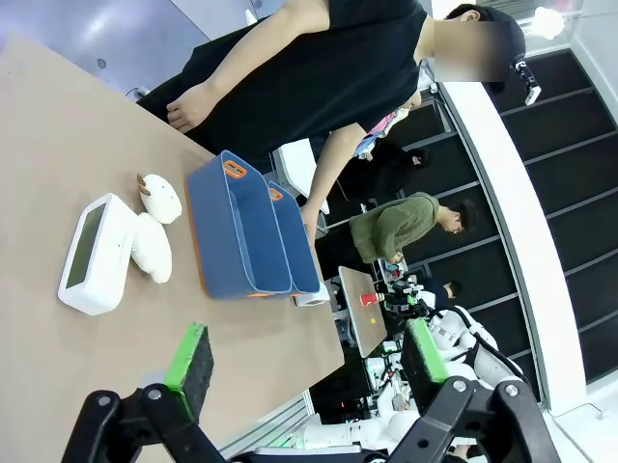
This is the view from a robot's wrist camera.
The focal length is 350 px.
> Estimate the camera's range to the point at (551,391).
Approximately 330.8 cm.
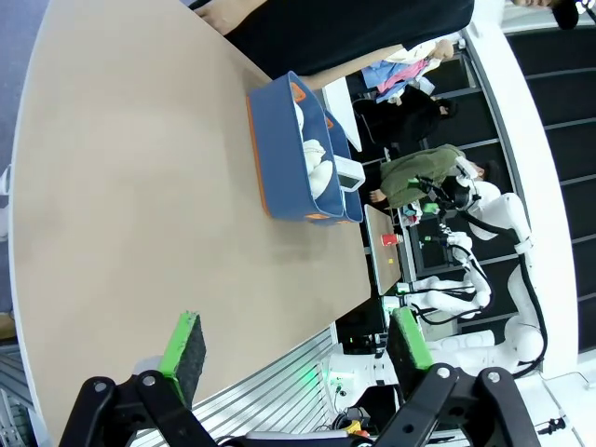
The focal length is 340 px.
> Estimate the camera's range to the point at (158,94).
Approximately 41.2 cm.
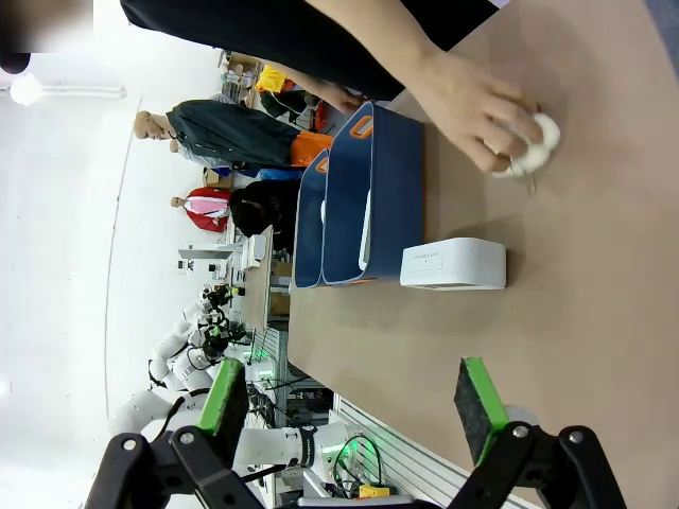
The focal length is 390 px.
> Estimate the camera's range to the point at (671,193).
Approximately 21.9 cm.
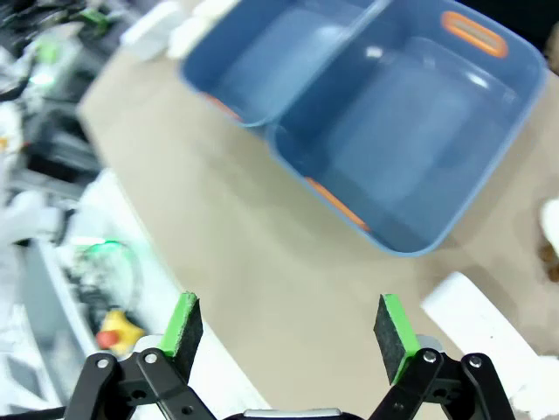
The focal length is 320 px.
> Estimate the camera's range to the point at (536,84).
Approximately 22.7 cm.
